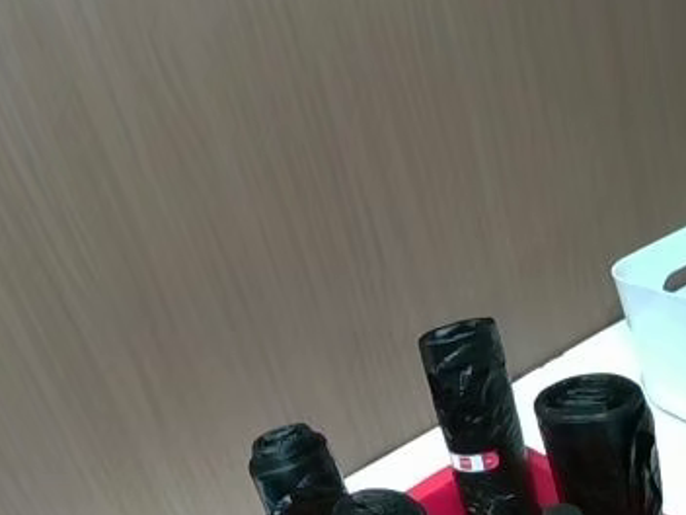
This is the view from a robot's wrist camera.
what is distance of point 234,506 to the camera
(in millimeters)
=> 594
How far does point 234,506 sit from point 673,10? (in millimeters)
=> 588
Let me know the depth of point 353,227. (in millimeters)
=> 604
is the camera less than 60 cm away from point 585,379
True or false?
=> True
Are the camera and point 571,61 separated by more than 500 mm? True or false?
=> True
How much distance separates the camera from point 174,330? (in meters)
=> 0.553
